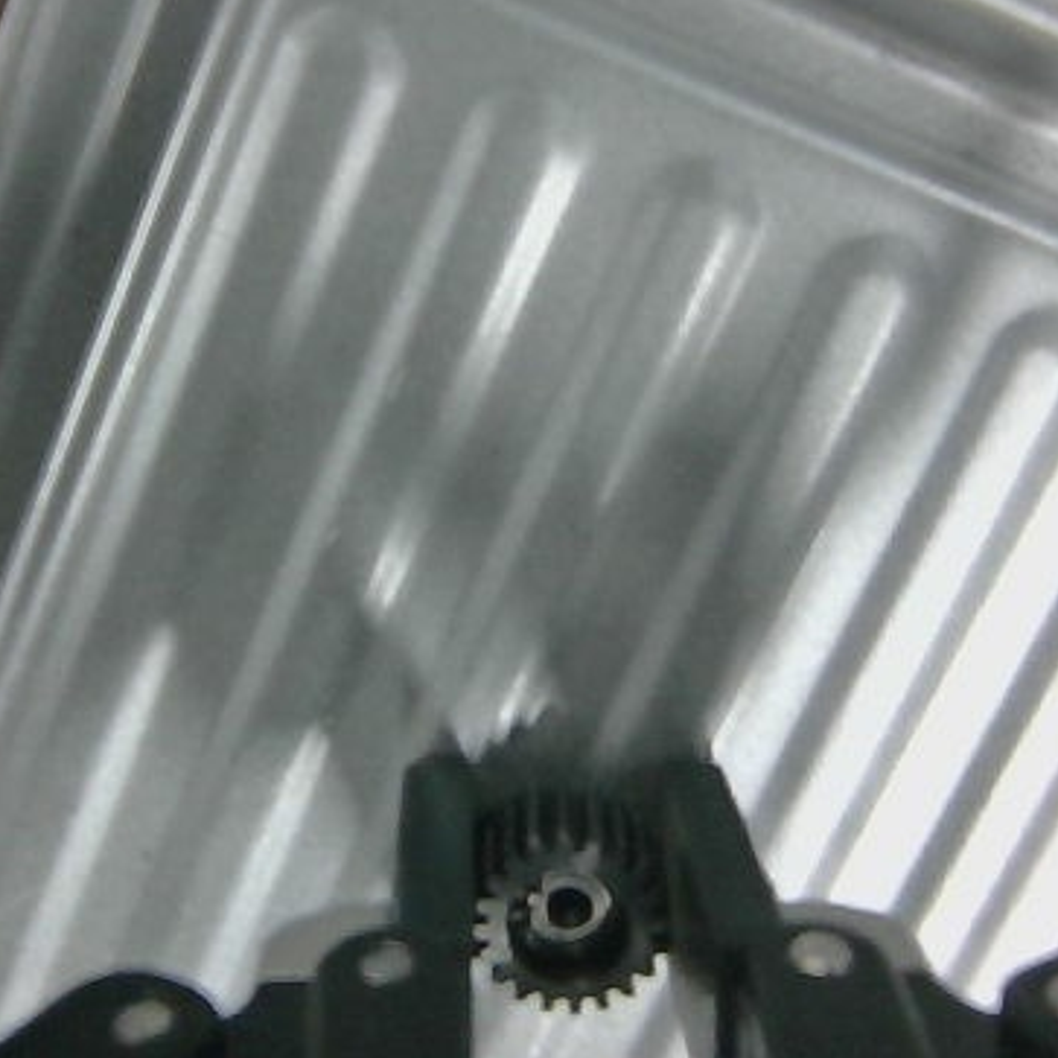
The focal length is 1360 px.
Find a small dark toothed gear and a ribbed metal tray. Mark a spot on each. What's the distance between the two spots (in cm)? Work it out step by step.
Small dark toothed gear: pixel (569, 916), depth ≈ 14.3 cm
Ribbed metal tray: pixel (526, 260), depth ≈ 14.2 cm
Difference across the image ≈ 6.9 cm
Depth difference = 14.3 - 14.2 = 0.1 cm
Straight-line distance = √(difference across the image² + depth difference²) = √(6.9² + 0.1²) = 6.9 cm
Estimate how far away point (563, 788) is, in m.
0.152
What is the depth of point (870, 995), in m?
0.103
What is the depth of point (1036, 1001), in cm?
10.3
